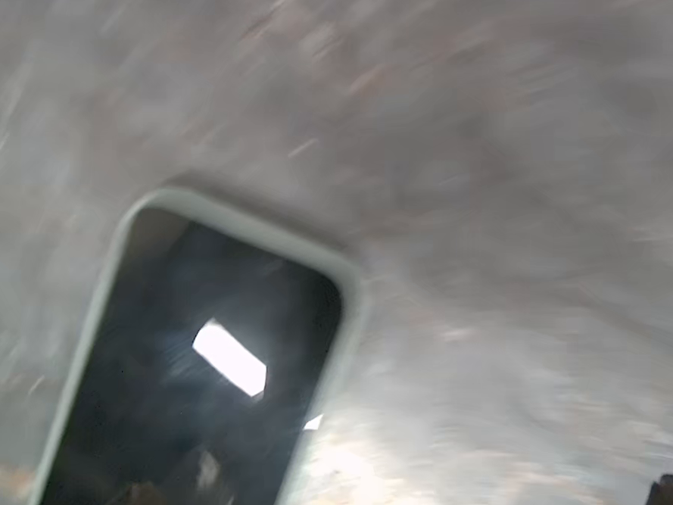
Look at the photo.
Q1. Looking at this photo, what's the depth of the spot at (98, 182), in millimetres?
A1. 167 millimetres.

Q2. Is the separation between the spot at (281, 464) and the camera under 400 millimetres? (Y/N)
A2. Y.

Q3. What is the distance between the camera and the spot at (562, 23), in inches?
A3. The camera is 5.7 inches from the spot at (562, 23).

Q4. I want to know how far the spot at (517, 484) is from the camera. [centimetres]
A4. Estimated at 16.4 centimetres.

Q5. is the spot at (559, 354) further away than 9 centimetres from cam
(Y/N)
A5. Y.

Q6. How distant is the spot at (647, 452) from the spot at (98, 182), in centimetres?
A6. Roughly 19.3 centimetres in a straight line.

